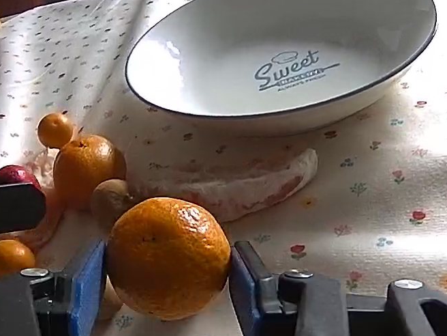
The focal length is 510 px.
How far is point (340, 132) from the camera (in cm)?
26.7
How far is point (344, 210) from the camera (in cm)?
21.8
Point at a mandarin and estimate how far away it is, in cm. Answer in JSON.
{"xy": [170, 257], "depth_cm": 12.7}
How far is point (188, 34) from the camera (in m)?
0.380
